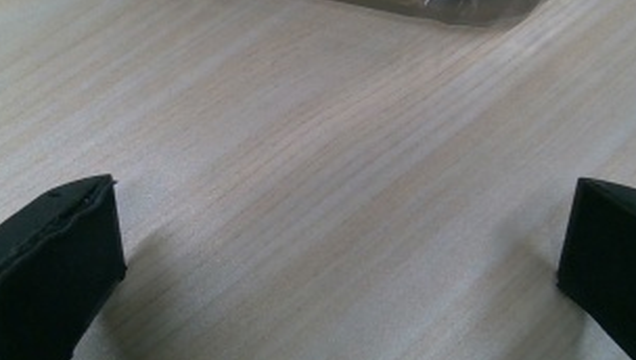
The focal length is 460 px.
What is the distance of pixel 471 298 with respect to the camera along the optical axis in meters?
0.101

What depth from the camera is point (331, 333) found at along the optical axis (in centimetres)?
9.6

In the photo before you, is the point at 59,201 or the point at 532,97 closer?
the point at 59,201

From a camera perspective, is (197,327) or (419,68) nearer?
(197,327)

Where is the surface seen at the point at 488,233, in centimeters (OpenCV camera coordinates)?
(4.0, 1.2, 10.8)

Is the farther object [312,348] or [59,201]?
[312,348]

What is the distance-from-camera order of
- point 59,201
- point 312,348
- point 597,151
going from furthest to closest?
point 597,151
point 312,348
point 59,201

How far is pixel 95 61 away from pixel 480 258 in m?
0.111

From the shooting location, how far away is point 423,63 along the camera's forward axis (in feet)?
0.415

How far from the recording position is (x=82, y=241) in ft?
0.238

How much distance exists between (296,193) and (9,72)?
0.085 metres

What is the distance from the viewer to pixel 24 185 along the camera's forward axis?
106mm

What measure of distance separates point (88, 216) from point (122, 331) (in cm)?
3.3

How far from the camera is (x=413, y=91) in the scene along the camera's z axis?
0.402 ft

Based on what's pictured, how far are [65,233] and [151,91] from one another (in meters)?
0.059

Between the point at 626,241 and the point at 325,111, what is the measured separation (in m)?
0.070

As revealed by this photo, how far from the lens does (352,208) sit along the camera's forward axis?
0.354ft

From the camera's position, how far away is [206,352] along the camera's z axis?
0.308ft

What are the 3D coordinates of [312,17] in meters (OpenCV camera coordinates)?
(-0.002, -0.047, 0.131)

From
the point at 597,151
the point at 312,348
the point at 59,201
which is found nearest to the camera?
the point at 59,201

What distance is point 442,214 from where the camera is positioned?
108mm

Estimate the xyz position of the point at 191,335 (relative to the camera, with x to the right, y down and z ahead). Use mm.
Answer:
(-27, 33, 95)

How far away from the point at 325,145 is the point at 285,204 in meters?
0.019
